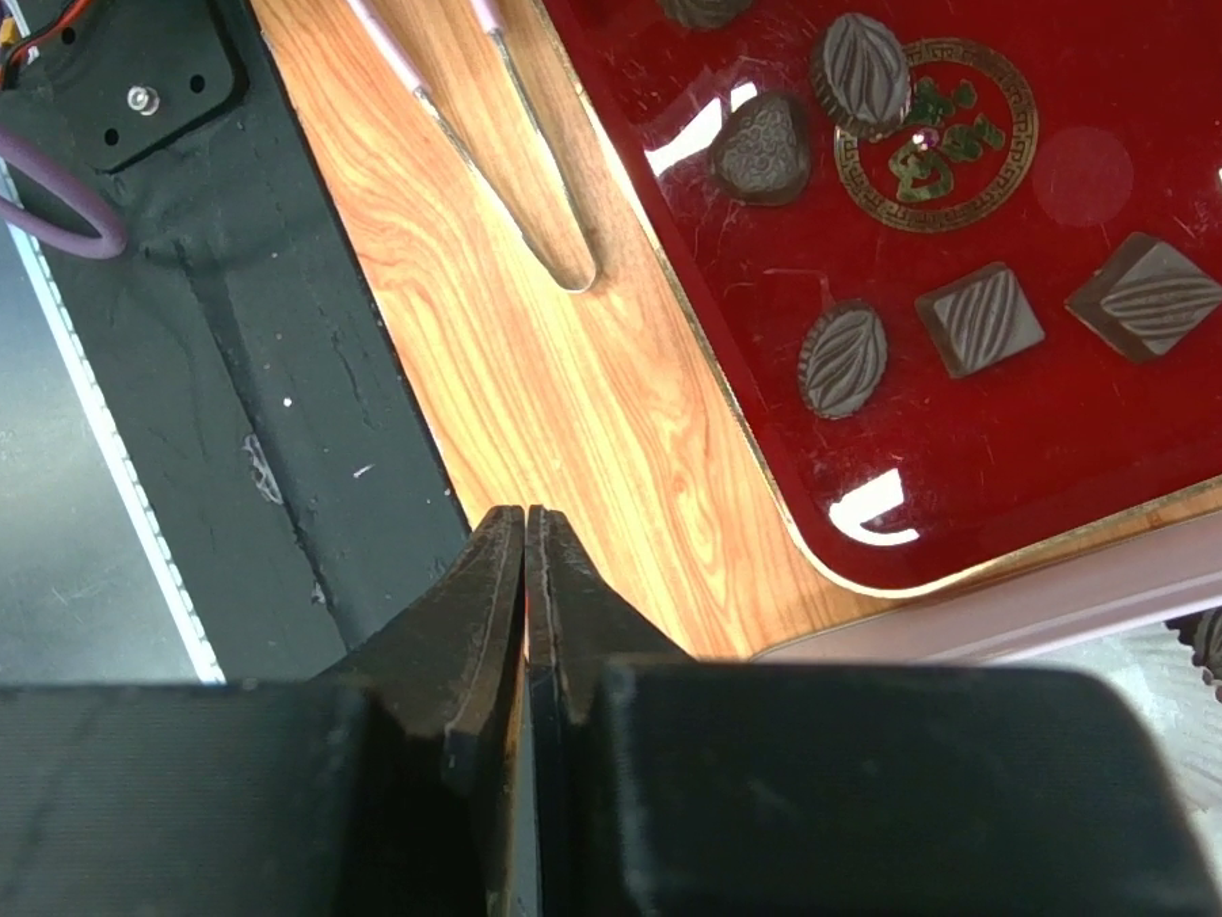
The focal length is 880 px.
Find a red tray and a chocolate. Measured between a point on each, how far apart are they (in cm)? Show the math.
Red tray: pixel (1160, 84), depth ≈ 23.9 cm
Chocolate: pixel (1148, 297), depth ≈ 23.3 cm
Offset across the image ≈ 6.0 cm
Depth offset = 23.9 − 23.3 = 0.6 cm
Straight-line distance = √(offset across the image² + depth offset²) = √(6.0² + 0.6²) = 6.0 cm
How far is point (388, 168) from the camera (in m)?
0.302
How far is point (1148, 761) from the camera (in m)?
0.032
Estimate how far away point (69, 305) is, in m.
0.336
